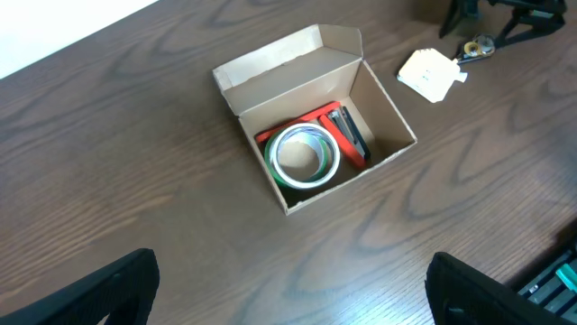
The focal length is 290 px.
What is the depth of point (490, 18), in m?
0.542
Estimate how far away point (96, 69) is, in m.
0.518
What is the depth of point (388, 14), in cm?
54.4
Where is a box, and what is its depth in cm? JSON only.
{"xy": [307, 71], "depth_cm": 42.8}
